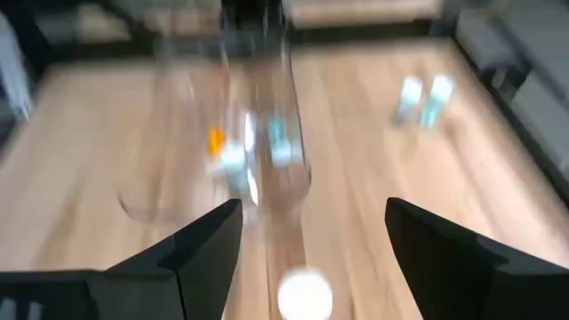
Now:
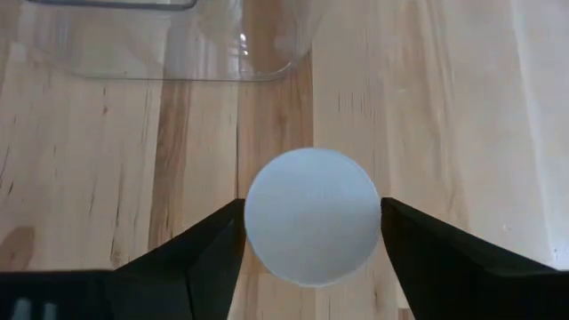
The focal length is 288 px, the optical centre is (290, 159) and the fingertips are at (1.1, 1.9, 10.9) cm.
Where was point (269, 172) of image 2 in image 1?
[286, 284]
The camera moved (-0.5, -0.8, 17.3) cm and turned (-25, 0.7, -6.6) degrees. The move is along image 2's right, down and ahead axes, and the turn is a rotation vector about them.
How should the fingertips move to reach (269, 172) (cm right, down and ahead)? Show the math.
Same point in image 1: (286, 284)
Lens distortion: small, but the parallax is too slight for a reliable depth
Estimated depth ≈ 9.7 cm
Right of the camera = (x − centre x) × depth / focal length = (269 − 290) × 9.7 / 288 = -0.7 cm
Down from the camera = (y − centre y) × depth / focal length = (172 − 159) × 9.7 / 288 = 0.4 cm
Offset = (right, down, depth) − fingertips = (-0.7, 0.4, 9.7) − (1.1, 1.9, 10.9) = (-1.8, -1.5, -1.2) cm
Between the fingers? maybe
